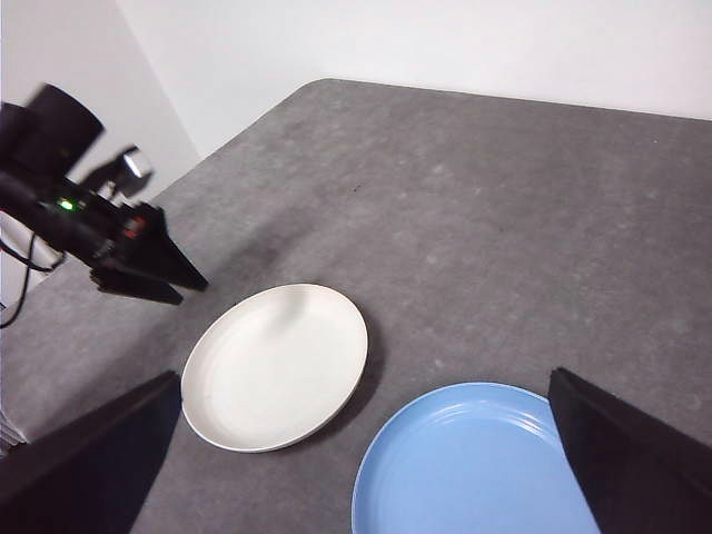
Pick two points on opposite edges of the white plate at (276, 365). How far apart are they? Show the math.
Actual size ~ 19.8 cm
Edge pixels: (204, 439), (346, 297)
Size in the image = sqrt((346 - 204)**2 + (439 - 297)**2) = 201 px
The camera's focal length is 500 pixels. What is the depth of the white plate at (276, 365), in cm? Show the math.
Depth = focal length * actual size / size in the image = 500 * 19.8 / 201 = 49.3 cm
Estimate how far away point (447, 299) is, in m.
0.55
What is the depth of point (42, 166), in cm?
41.1
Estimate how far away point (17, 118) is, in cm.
39.7
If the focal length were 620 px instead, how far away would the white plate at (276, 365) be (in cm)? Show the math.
Depth = focal length * actual size / size in the image = 620 * 19.8 / 201 = 61.1 cm
